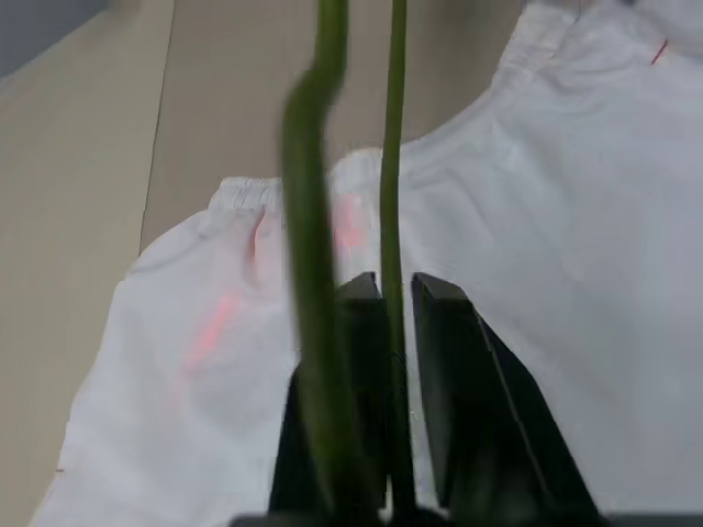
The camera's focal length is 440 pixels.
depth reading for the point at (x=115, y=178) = 381 millimetres
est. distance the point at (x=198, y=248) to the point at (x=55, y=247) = 223 millimetres
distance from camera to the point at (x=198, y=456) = 210 millimetres
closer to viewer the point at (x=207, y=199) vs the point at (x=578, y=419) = The point at (x=578, y=419)
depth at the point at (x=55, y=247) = 376 millimetres
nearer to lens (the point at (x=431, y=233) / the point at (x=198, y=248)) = The point at (x=431, y=233)
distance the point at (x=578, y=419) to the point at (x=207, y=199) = 265 millimetres
